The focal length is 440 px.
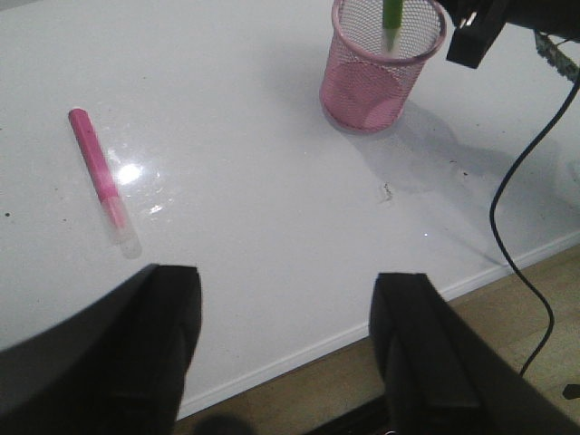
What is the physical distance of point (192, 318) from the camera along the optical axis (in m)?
0.105

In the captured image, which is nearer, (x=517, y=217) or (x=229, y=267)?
(x=229, y=267)

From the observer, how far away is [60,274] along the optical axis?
341mm

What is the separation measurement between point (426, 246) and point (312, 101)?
172mm

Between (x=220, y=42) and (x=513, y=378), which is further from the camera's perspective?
(x=220, y=42)

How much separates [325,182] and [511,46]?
0.862 feet

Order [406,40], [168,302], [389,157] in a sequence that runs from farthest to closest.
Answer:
[389,157], [406,40], [168,302]

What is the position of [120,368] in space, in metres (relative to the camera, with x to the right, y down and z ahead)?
(-0.031, 0.031, 0.081)

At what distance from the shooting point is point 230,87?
427 mm

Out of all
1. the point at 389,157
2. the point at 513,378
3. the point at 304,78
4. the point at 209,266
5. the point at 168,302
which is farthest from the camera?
the point at 304,78

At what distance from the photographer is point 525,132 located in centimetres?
42.7

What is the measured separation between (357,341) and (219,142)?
205 mm

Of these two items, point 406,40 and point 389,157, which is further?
point 389,157

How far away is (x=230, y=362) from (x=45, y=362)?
266 millimetres

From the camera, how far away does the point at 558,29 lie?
289 millimetres

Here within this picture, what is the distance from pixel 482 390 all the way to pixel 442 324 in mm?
18

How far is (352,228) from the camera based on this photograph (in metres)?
0.373

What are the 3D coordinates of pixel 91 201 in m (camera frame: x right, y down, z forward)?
(-0.164, 0.003, 0.368)

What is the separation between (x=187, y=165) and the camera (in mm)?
389

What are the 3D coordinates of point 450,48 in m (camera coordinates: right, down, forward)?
(0.103, -0.096, 0.288)

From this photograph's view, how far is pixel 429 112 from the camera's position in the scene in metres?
0.430

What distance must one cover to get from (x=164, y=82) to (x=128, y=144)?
2.88 inches

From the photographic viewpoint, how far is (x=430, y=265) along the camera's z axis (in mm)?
364
